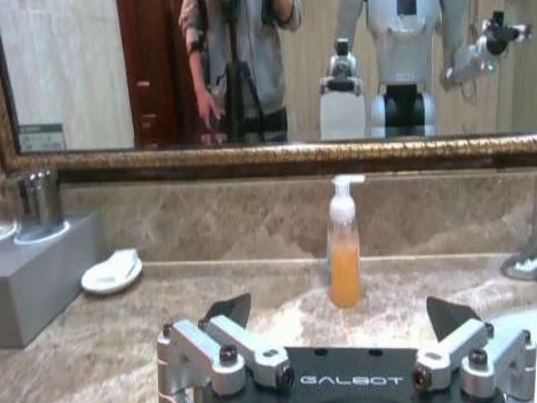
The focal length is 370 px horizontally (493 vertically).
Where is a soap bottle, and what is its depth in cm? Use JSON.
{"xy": [345, 249], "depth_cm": 58.5}
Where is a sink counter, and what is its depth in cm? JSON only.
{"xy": [87, 386], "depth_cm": 48.3}
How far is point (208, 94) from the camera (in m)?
1.592
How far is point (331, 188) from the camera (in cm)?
69.9
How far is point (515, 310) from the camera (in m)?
0.588
